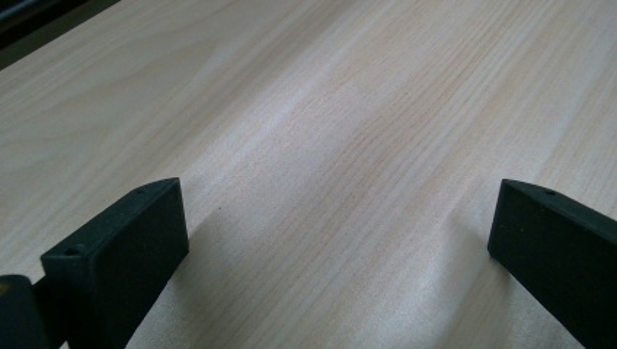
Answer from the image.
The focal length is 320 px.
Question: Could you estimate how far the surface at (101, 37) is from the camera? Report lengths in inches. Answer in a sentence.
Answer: In this image, the depth of the surface at (101, 37) is roughly 7.9 inches.

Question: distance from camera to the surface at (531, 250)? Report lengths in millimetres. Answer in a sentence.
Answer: The depth of the surface at (531, 250) is 84 millimetres.

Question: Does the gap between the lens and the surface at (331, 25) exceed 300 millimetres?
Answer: no

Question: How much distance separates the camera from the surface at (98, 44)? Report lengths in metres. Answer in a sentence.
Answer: The z-distance from the camera to the surface at (98, 44) is 0.197 metres.

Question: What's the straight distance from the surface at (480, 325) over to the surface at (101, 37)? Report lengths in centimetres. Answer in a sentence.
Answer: The Euclidean distance from the surface at (480, 325) to the surface at (101, 37) measures 25.9 centimetres.

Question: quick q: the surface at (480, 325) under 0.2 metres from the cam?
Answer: yes

